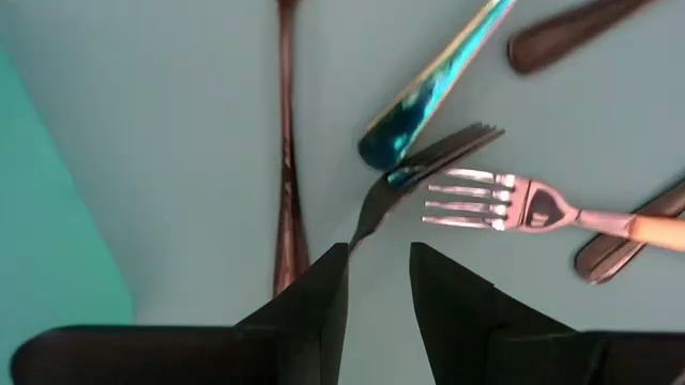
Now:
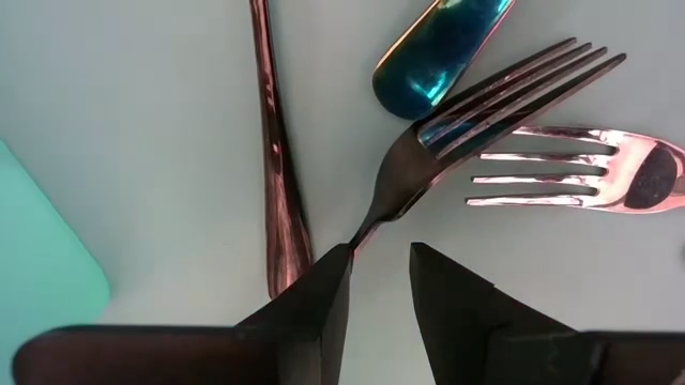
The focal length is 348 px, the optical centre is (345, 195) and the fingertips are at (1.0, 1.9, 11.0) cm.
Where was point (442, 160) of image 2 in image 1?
[403, 193]
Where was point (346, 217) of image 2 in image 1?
[336, 239]
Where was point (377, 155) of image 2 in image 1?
[360, 196]
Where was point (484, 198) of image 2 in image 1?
[433, 221]
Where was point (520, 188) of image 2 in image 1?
[456, 215]
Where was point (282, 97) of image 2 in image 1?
[295, 155]
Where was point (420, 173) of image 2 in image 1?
[387, 203]
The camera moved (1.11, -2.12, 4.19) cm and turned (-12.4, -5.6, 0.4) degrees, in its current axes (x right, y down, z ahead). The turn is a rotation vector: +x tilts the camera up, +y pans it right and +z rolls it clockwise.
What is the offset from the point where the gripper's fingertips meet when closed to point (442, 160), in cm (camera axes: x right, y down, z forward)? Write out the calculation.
Match in image 1: (403, 193)
Lens distortion: small
Without the rotation = (403, 193) rotated by (12.4, 5.6, -0.4) degrees = (440, 115)
Disparity in y = 115 − 160 = -45 px
Pixels from centre = 115 − 195 = -80 px
Depth = (focal length × move down − pixels from centre × move ahead) / disparity = (348 × (-2.12) − (-80) × 4.19) / (-45) = (-737.76 − (-335.2)) / (-45) = -402.56 / (-45) = 8.9 cm
Right of the camera = (x − centre x) × depth / focal length = (442 − 345) × 8.9 / 348 = 2.5 cm
Down from the camera = (y − centre y) × depth / focal length = (160 − 195) × 8.9 / 348 = -0.9 cm
From the fingertips = (right, down, depth) − fingertips = (2.5, -0.9, 8.9) − (1.0, 1.9, 11.0) = (1.5, -2.8, -2.1) cm
Between the fingers? no
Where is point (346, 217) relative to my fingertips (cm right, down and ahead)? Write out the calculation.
Match in image 1: (336, 239)
Lens distortion: small
Without the rotation = (336, 239) rotated by (12.4, 5.6, -0.4) degrees = (370, 163)
Disparity in y = 163 − 217 = -54 px
Pixels from centre = 163 − 195 = -32 px
Depth = (focal length × move down − pixels from centre × move ahead) / disparity = (348 × (-2.12) − (-32) × 4.19) / (-54) = (-737.76 − (-134.08)) / (-54) = -603.68 / (-54) = 11.2 cm
Right of the camera = (x − centre x) × depth / focal length = (346 − 345) × 11.2 / 348 = 0.0 cm
Down from the camera = (y − centre y) × depth / focal length = (217 − 195) × 11.2 / 348 = 0.7 cm
From the fingertips = (right, down, depth) − fingertips = (0.0, 0.7, 11.2) − (1.0, 1.9, 11.0) = (-1.0, -1.2, 0.2) cm
Between the fingers? maybe
